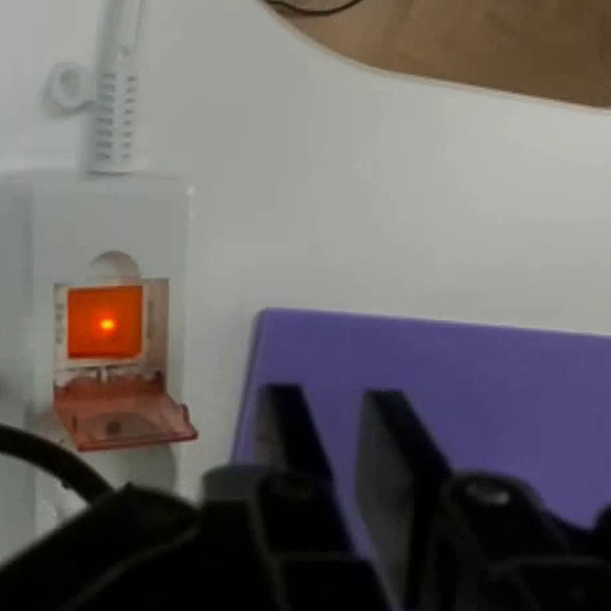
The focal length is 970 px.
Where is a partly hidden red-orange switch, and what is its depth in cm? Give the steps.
Pixel: (103, 307)
Edge pixels: (66, 321), (142, 321)
Apparent size = 142 − 66 = 76 px
Actual size ≈ 2.1 cm
Distance from the camera = focal length × actual size / apparent size = 970 × 2.1 / 76 = 26.8 cm
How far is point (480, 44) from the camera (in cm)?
121.6
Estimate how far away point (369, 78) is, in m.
0.314
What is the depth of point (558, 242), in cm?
35.8
